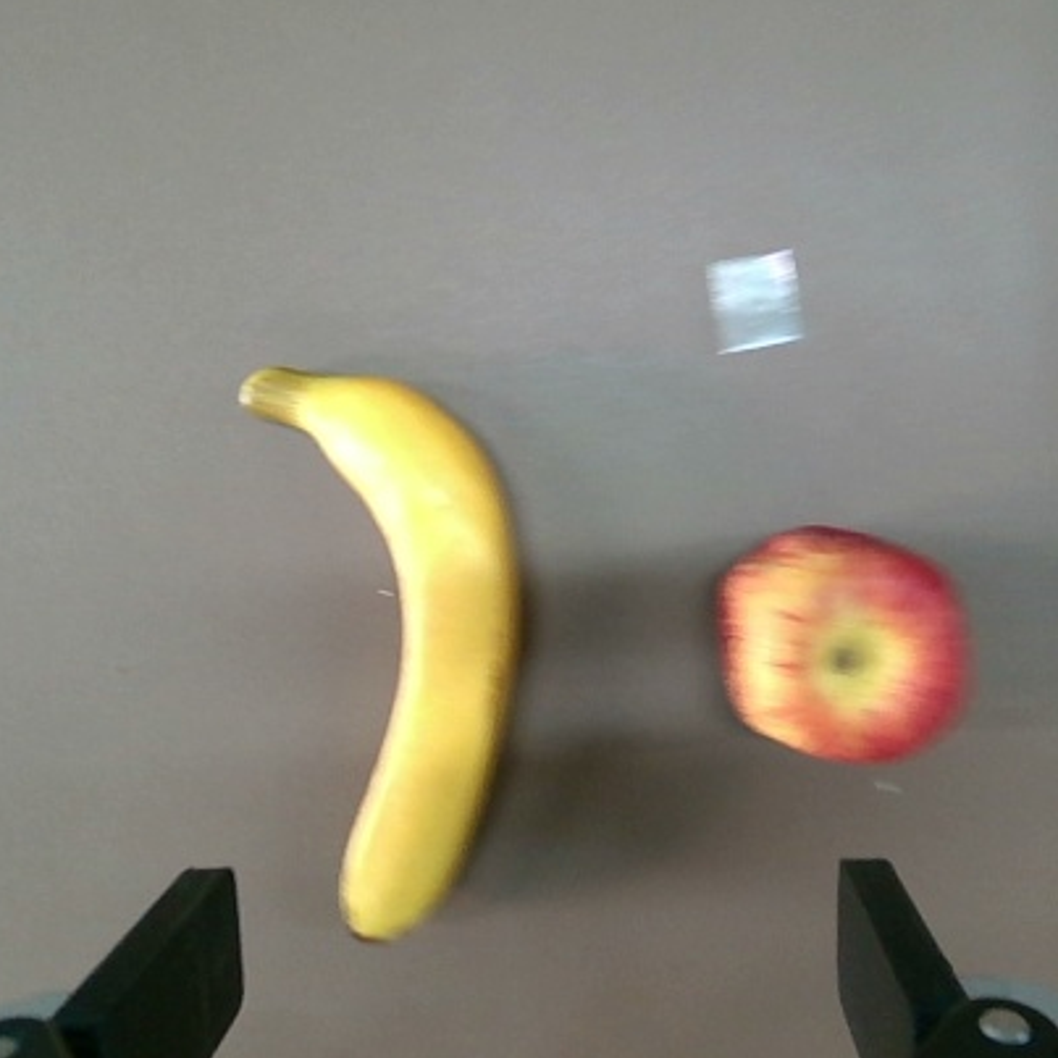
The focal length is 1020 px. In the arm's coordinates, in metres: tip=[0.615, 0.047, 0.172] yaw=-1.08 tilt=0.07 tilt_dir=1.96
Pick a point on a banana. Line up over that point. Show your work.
Banana: at (431, 652)
Where the gripper would land: (615, 643)
Error right in the picture ≈ -0.054 m
Error up in the picture ≈ 0.005 m
Picture right, in the arm's axes = (cos(yaw), sin(yaw)) = (cos(-1.08), sin(-1.08)) = (0.471, -0.882)
Picture up, in the arm's axes = (-sin(yaw), cos(yaw)) = (0.882, 0.471)
Move = error right × picture right + error up × picture up = -0.054 × (0.471, -0.882) + 0.005 × (0.882, 0.471) = (-0.021, 0.050) m
Target = tip + move = (0.615, 0.047) + (-0.021, 0.050) = (0.594, 0.097) m
Length of the move = √((-0.021)² + 0.050²) = 0.054 m
Lined up already (within 0.02 m)? 0.054 ≥ 0.02, so no
